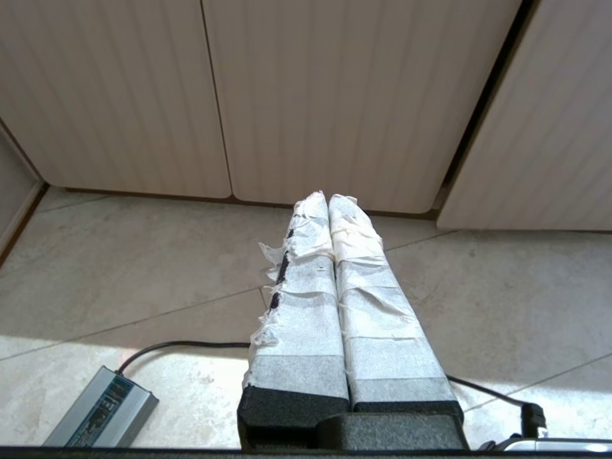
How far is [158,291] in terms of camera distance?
32.69 inches

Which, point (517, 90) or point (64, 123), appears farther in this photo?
point (64, 123)

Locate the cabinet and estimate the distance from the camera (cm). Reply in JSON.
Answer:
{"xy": [330, 95], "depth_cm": 68.5}

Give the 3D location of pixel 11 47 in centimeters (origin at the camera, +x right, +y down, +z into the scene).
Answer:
(-46.7, -28.8, 64.5)

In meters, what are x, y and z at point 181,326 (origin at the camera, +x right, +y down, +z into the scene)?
(-0.238, 0.186, 0.786)

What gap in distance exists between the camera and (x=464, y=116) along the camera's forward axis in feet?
2.301

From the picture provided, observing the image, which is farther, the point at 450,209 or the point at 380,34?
the point at 450,209

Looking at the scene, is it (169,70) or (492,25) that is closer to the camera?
(492,25)

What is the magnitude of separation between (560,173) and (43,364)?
1.012m

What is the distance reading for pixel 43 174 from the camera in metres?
0.894

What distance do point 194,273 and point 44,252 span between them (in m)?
0.336

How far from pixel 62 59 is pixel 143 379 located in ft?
1.810

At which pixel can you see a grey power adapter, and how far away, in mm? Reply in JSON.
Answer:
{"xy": [101, 408], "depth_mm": 642}

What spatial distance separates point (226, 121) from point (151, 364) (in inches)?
17.96

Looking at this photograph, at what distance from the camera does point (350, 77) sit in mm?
654

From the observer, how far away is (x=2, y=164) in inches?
33.17

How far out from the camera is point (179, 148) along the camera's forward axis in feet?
2.643

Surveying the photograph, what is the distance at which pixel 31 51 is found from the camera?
649 millimetres

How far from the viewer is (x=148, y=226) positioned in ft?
3.044
